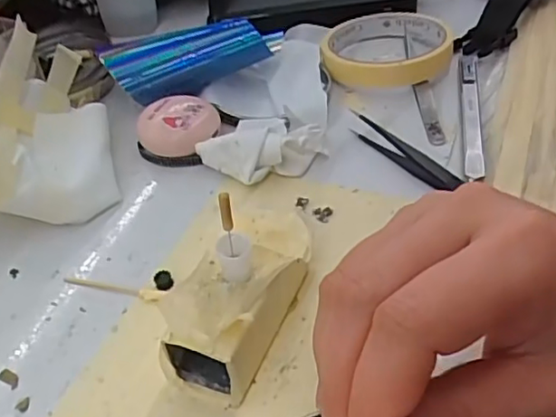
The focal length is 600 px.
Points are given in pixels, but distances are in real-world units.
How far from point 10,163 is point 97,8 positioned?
237 mm

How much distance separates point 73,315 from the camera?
0.913ft

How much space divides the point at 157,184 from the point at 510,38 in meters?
0.264

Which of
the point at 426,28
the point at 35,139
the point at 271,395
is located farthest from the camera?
the point at 426,28

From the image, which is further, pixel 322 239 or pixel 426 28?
pixel 426 28

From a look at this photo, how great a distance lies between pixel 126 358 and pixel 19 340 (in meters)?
0.053

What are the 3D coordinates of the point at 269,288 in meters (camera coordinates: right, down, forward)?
(-0.003, 0.032, 0.241)

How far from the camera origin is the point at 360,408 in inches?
5.89

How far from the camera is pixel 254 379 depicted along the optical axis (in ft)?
0.803

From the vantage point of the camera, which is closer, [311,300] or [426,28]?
[311,300]

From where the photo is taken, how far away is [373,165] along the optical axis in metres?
0.345

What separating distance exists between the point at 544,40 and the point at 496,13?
0.038 metres

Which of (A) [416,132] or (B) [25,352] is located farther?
(A) [416,132]

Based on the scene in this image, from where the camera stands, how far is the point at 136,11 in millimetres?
482

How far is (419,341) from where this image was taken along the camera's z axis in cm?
14.1

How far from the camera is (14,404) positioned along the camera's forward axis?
0.804 feet

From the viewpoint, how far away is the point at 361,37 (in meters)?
0.450

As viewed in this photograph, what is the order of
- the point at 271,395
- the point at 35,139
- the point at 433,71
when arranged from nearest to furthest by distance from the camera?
1. the point at 271,395
2. the point at 35,139
3. the point at 433,71

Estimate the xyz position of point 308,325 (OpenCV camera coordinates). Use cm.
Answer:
(1.3, 5.2, 26.3)

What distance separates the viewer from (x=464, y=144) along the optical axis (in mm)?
340

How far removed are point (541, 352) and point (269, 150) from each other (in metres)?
0.198

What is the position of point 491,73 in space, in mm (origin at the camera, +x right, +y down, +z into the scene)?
(143, -90, 401)

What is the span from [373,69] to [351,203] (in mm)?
108
